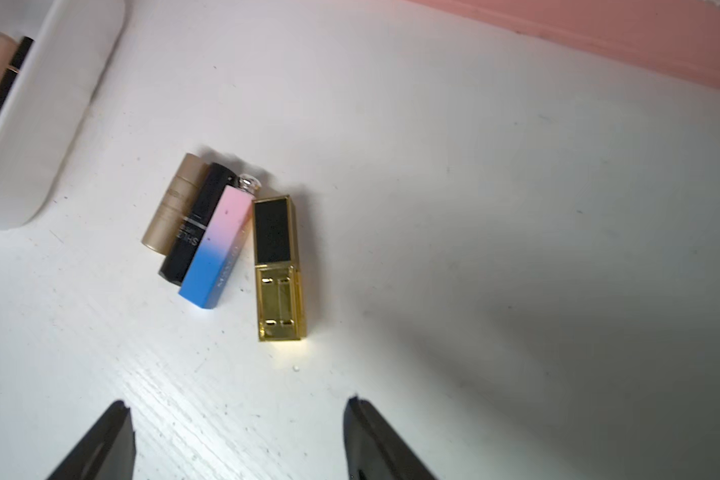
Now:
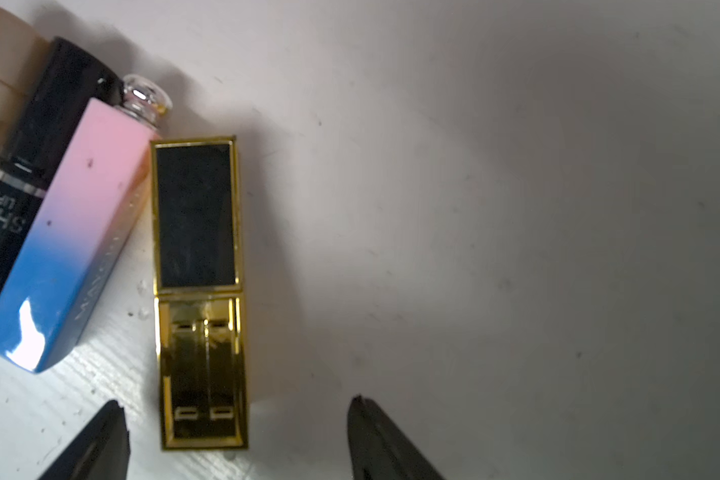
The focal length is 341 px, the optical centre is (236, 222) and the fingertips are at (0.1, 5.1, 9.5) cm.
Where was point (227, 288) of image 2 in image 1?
[287, 262]
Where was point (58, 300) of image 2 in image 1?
[212, 273]
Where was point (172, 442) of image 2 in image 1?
[263, 338]
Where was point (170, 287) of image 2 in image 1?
[261, 263]
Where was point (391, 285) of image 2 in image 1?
[382, 269]
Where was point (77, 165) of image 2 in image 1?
[221, 213]
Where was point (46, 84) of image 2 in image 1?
[207, 181]
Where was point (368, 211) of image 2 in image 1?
[365, 230]
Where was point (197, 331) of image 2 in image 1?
[274, 283]
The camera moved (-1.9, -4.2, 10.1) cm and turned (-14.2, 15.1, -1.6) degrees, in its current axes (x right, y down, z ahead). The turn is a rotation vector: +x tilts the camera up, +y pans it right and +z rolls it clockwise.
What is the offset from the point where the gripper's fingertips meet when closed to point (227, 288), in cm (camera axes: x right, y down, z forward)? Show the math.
Match in image 1: (287, 262)
Lens distortion: small
Without the rotation = (287, 262) rotated by (14.2, -15.1, 1.6) degrees = (196, 177)
Shift in y = 177 - 288 = -111 px
Pixels from centre = 177 - 222 = -45 px
Depth = (focal length · move down - pixels from centre · move ahead) / shift = (341 · (-4.2) - (-45) · 10.1) / (-111) = (-1432.2 - (-454.5)) / (-111) = -977.7 / (-111) = 8.8 cm
Right of the camera = (x - centre x) · depth / focal length = (227 - 236) · 8.8 / 341 = -0.2 cm
Down from the camera = (y - centre y) · depth / focal length = (288 - 222) · 8.8 / 341 = 1.7 cm
From the fingertips = (right, down, depth) - fingertips = (-0.2, 1.7, 8.8) - (0.1, 5.1, 9.5) = (-0.3, -3.4, -0.7) cm
Would the fingertips close on that exact spot? no
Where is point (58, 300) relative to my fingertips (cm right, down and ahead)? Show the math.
Match in image 1: (212, 273)
Lens distortion: small
Without the rotation = (212, 273) rotated by (14.2, -15.1, 1.6) degrees = (117, 186)
Shift in y = 186 - 300 = -114 px
Pixels from centre = 186 - 222 = -36 px
Depth = (focal length · move down - pixels from centre · move ahead) / shift = (341 · (-4.2) - (-36) · 10.1) / (-114) = (-1432.2 - (-363.6)) / (-114) = -1068.6 / (-114) = 9.4 cm
Right of the camera = (x - centre x) · depth / focal length = (58 - 236) · 9.4 / 341 = -4.9 cm
Down from the camera = (y - centre y) · depth / focal length = (300 - 222) · 9.4 / 341 = 2.2 cm
From the fingertips = (right, down, depth) - fingertips = (-4.9, 2.2, 9.4) - (0.1, 5.1, 9.5) = (-5.0, -2.9, -0.1) cm
Would the fingertips close on that exact spot? no
